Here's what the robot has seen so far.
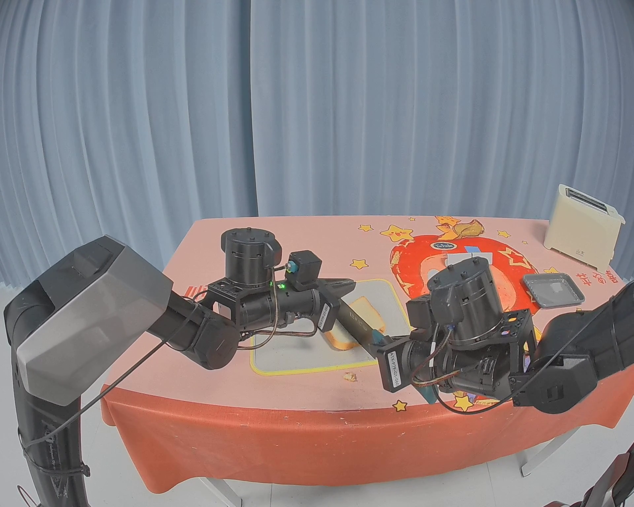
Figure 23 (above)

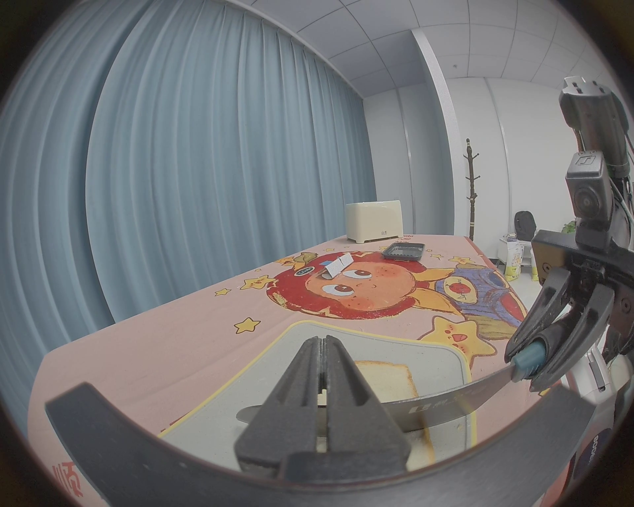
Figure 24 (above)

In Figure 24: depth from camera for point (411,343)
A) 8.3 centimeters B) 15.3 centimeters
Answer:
B)
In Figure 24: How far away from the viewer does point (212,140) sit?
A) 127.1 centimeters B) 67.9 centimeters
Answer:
B)
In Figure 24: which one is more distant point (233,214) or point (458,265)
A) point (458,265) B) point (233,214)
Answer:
B)
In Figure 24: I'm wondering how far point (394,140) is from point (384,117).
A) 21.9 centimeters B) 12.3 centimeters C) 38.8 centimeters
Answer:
C)
